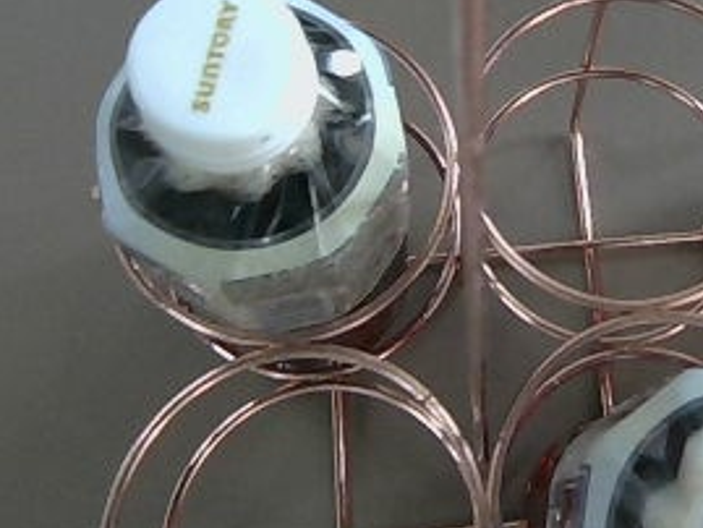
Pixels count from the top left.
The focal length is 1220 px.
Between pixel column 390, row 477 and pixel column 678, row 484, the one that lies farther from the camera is pixel column 390, row 477.
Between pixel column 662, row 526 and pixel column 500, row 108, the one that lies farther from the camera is pixel column 500, row 108.
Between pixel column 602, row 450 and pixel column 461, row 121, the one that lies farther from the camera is pixel column 461, row 121.
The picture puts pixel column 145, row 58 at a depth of 20.8 cm.
